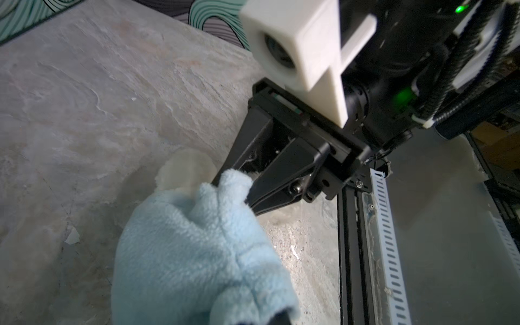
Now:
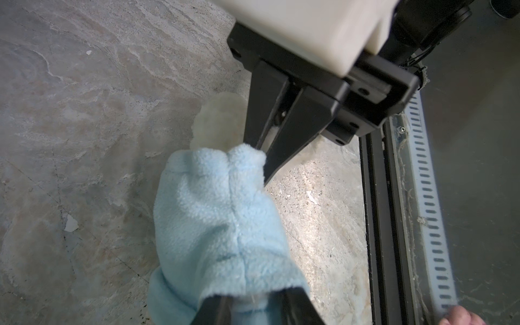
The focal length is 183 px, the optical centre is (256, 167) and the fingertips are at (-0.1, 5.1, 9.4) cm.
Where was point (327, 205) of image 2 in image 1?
[307, 262]
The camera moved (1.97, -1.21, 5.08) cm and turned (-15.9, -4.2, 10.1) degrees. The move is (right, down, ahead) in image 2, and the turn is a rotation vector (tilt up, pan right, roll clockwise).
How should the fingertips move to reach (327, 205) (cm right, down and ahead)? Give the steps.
In image 1: (307, 262)
Lens distortion: small
With the camera's turn undone = (307, 262) rotated by (15.9, 4.2, -10.1) degrees = (327, 196)
Disparity in y = 196 − 205 = -9 px, too small to triangulate
Estimated depth ≈ 27.4 cm
Right of the camera ≈ 10.8 cm
Down from the camera ≈ 5.5 cm
From the fingertips = (right, down, depth) − fingertips = (10.8, 5.5, 27.4) − (-0.1, 5.1, 9.4) = (10.9, 0.4, 18.0) cm
Is that point where the fingertips would close? no
